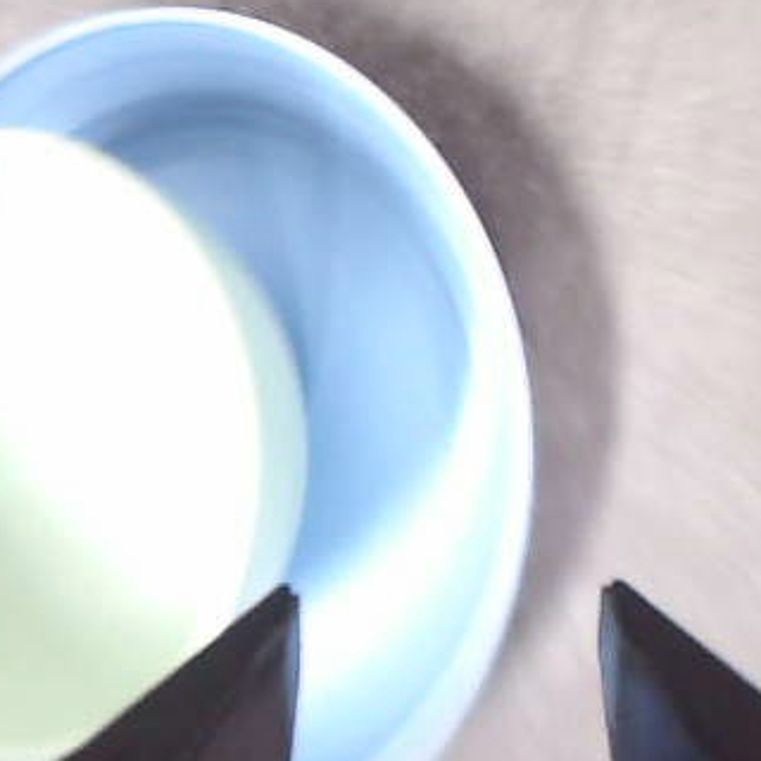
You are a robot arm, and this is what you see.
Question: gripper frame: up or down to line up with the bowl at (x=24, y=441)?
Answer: down

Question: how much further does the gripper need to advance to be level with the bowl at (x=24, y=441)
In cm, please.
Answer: 13.9 centimetres

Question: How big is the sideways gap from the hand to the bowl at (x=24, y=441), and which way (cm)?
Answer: left 10.5 centimetres

